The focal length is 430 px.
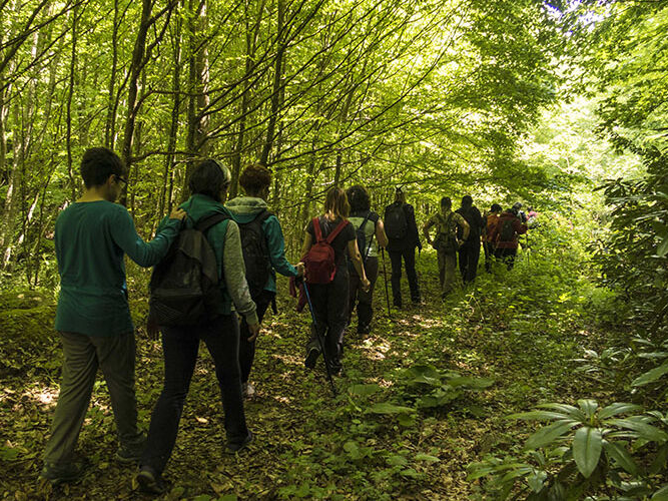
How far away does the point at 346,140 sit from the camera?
7435mm

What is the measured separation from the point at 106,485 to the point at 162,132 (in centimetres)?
808

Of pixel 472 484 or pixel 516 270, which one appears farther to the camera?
pixel 516 270

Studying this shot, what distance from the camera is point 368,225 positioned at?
6.20 metres

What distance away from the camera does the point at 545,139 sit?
2793 centimetres

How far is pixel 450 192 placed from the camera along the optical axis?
9272 millimetres

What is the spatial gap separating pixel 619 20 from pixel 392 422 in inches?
323

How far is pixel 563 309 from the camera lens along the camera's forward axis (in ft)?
24.0

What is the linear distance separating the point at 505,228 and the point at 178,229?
9.15 m

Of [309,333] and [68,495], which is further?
[309,333]

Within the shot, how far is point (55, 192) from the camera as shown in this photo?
11637mm

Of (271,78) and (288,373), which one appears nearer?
(288,373)

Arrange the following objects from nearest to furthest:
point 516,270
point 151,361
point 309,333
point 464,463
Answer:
point 464,463 < point 151,361 < point 309,333 < point 516,270

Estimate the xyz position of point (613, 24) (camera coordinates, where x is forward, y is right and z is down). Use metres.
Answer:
(7.84, 4.97, -4.02)

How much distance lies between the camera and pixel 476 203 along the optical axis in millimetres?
15484

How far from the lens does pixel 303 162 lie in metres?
7.09

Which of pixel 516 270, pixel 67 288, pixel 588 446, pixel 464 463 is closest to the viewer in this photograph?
pixel 588 446

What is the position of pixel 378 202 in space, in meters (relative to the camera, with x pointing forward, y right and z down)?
(16.70, 1.68, -1.84)

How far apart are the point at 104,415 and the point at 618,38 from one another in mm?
9769

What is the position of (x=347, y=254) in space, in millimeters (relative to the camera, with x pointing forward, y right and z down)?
(5523, 162, 44)

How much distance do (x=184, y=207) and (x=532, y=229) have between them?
12.6 m

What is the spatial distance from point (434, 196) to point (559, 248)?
4141 mm

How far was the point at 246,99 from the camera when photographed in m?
7.14
